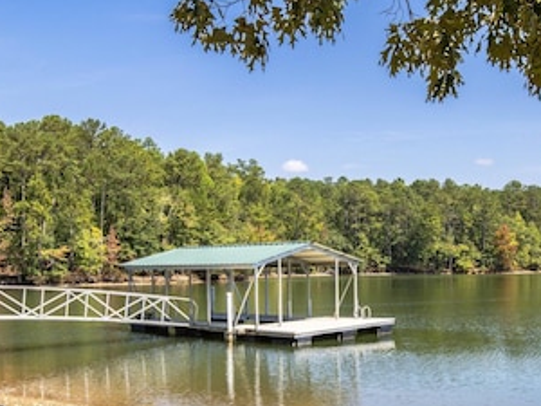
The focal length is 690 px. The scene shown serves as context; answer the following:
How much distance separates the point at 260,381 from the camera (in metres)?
17.6

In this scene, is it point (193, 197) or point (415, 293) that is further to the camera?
point (193, 197)

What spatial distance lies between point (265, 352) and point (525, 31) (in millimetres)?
19906

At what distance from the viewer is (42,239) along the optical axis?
58676 mm

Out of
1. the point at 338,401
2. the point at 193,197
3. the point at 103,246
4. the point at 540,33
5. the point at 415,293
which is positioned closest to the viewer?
the point at 540,33

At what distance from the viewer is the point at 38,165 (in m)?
62.3

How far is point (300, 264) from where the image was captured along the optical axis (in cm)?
2828

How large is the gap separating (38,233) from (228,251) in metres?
35.7

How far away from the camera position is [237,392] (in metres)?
16.4

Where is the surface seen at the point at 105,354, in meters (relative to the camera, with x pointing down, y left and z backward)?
(4.96, 5.35, -22.80)

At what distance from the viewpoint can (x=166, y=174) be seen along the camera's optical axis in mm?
80908

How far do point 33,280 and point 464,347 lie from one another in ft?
152

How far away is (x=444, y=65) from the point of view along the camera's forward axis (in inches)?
160

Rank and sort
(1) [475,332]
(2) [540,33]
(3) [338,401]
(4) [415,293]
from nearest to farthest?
(2) [540,33]
(3) [338,401]
(1) [475,332]
(4) [415,293]

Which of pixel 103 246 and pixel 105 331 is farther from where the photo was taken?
pixel 103 246

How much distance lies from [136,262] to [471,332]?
14.5m

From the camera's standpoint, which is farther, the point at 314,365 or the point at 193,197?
the point at 193,197

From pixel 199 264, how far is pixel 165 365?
6740 millimetres

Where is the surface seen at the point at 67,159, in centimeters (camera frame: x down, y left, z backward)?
(-376, 1814, -6460)

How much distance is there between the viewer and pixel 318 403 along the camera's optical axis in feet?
49.0

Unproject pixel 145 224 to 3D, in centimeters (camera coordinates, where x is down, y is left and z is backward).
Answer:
(219, 1200, -6820)

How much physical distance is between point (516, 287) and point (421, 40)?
56556 millimetres

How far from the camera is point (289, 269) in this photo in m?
28.0
